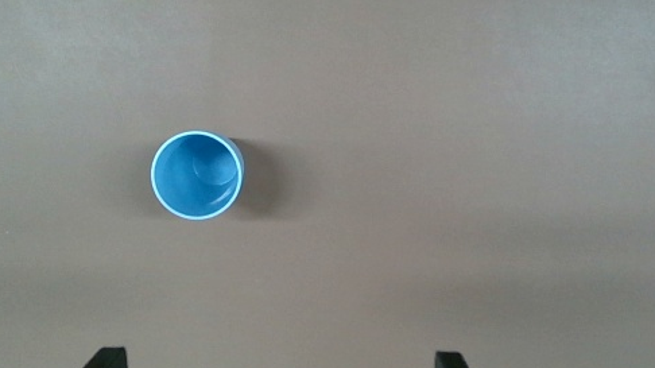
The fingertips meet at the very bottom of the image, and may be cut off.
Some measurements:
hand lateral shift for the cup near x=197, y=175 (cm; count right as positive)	-12
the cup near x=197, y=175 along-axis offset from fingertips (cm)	40
